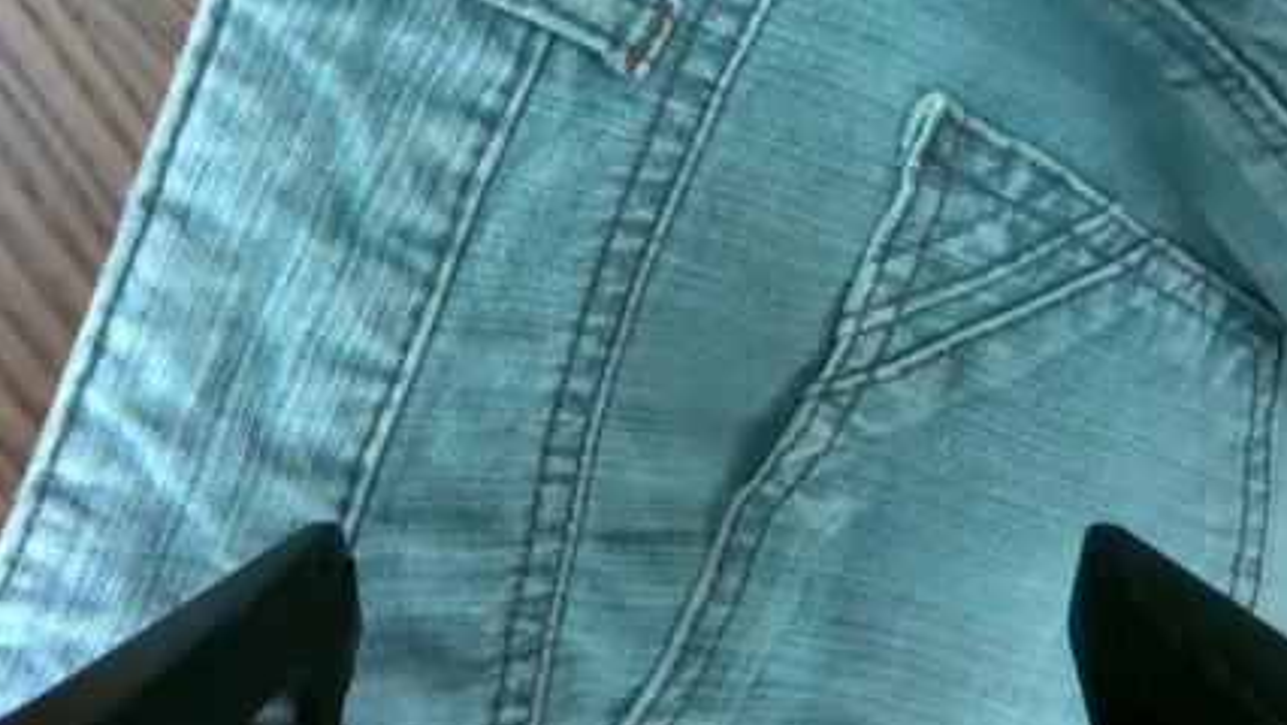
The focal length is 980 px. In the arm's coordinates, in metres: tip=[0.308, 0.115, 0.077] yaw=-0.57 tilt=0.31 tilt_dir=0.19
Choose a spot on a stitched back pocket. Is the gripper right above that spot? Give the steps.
Stitched back pocket: at (1034, 403)
Where the gripper would land: (606, 293)
Gap right in the picture ≈ 0.085 m
Gap up in the picture ≈ -0.026 m
Picture right, in the arm's axes = (cos(yaw), sin(yaw)) = (cos(-0.57), sin(-0.57)) = (0.842, -0.540)
Picture up, in the arm's axes = (-sin(yaw), cos(yaw)) = (0.540, 0.842)
Move = gap right · picture right + gap up · picture up = 0.085 · (0.842, -0.540) + (-0.026) · (0.540, 0.842) = (0.058, -0.068) m
New position = tip + move = (0.308, 0.115) + (0.058, -0.068) = (0.366, 0.047) m
Length of the move = √(0.058² + (-0.068)²) = 0.089 m
Lined up (within 0.02 m)? 0.089 ≥ 0.02, so no
